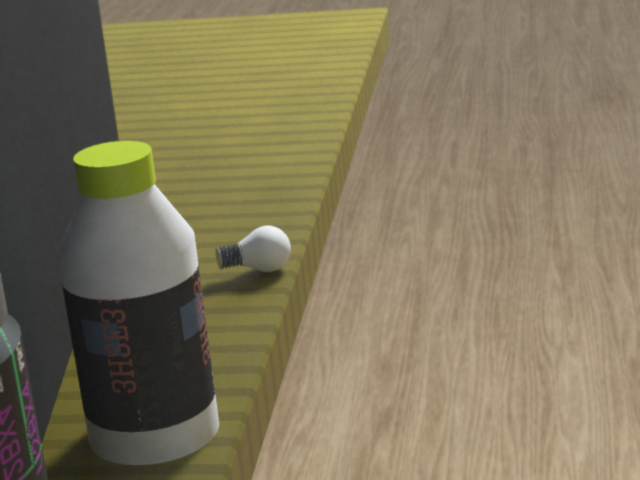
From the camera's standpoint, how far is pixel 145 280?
0.563 metres

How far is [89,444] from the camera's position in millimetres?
611

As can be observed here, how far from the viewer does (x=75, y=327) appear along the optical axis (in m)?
0.581

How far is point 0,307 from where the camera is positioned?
403mm

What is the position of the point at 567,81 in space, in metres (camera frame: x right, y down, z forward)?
(0.621, -0.398, 3.710)

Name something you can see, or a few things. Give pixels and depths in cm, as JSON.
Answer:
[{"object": "bottle", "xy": [135, 312], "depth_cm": 56.6}]

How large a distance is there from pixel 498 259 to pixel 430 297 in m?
0.196

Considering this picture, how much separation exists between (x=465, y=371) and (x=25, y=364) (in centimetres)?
193.0

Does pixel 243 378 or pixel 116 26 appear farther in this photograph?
pixel 116 26

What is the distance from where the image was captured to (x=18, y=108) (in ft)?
2.053

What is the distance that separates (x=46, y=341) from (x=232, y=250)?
0.139 metres

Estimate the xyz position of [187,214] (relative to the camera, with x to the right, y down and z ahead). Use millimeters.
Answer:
(-76, -15, 852)

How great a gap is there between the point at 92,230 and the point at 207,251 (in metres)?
0.234

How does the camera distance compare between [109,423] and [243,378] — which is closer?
[109,423]

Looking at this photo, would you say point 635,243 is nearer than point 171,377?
No

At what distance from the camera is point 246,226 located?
825mm

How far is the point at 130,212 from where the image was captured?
564 millimetres

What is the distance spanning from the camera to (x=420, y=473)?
2.045m
